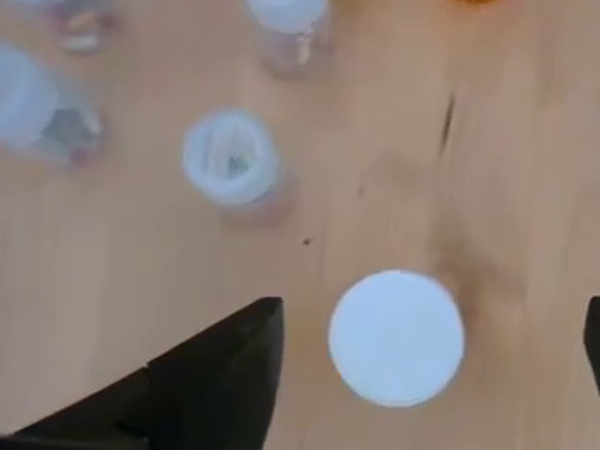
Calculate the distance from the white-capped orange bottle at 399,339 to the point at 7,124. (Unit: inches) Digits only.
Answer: 6.2
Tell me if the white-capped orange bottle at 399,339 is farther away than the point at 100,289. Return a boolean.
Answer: False
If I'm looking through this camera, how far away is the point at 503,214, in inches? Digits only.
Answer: 10.3
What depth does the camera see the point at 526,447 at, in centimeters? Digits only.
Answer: 24.0
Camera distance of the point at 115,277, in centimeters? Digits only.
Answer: 25.5
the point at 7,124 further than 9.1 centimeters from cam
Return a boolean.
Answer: True
